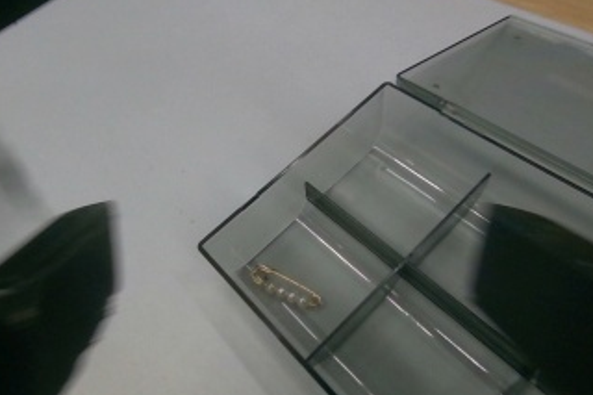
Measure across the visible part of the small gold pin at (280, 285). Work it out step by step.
Actual size ≈ 3.8 cm
Edge pixels: (251, 271), (319, 305)
Apparent size = sqrt((319 - 251)^2 + (305 - 271)^2) = 76 px
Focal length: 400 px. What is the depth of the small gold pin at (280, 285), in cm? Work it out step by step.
Distance = focal length * actual size / apparent size = 400 * 3.8 / 76 = 20.0 cm
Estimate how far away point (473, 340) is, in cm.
17.0
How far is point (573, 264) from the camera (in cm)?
6.5
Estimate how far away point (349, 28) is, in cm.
28.9
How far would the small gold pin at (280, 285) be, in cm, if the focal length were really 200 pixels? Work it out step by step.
Distance = focal length * actual size / apparent size = 200 * 3.8 / 76 = 10.0 cm
